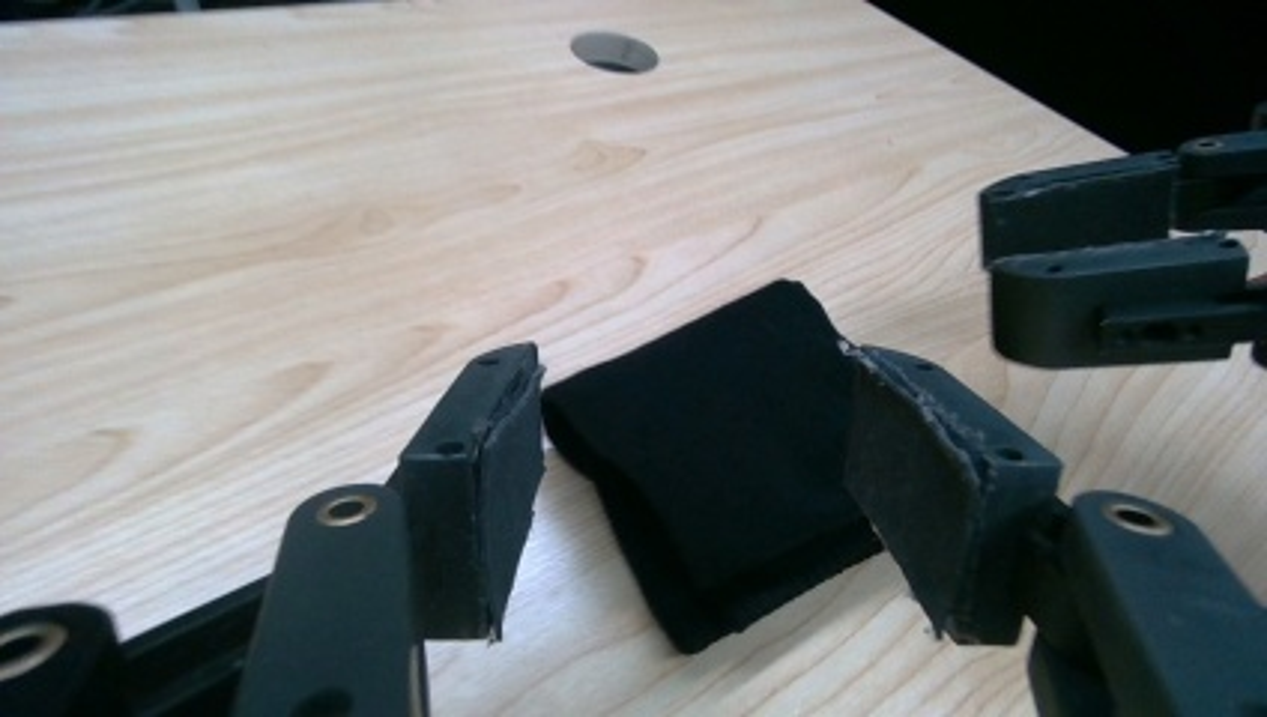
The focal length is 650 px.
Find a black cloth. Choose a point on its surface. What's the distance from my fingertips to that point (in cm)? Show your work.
Where the fingertips would meet: at (689, 402), depth ~ 11.4 cm
Black cloth: at (700, 425), depth ~ 15.8 cm
Forward = object depth - fingertip depth = 15.8 - 11.4 = 4.4 cm
Right of the fingertips ~ 0.7 cm
Down from the fingertips ~ 0.9 cm
Straight-line distance = sqrt(forward**2 + right**2 + down**2) = sqrt(4.4**2 + 0.7**2 + 0.9**2) = 4.5 cm
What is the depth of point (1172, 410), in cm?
24.5
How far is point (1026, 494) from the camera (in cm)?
6.6
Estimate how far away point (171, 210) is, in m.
0.222
